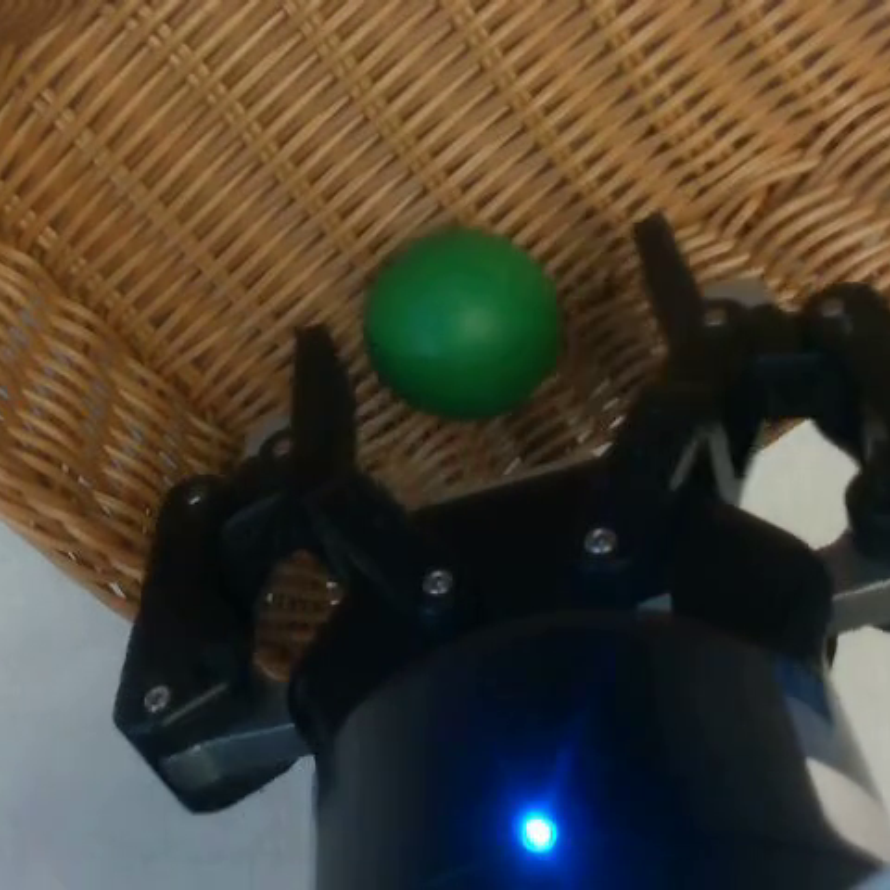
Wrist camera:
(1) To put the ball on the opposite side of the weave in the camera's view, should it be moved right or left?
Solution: Left.
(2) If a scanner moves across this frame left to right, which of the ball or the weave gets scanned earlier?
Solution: The weave.
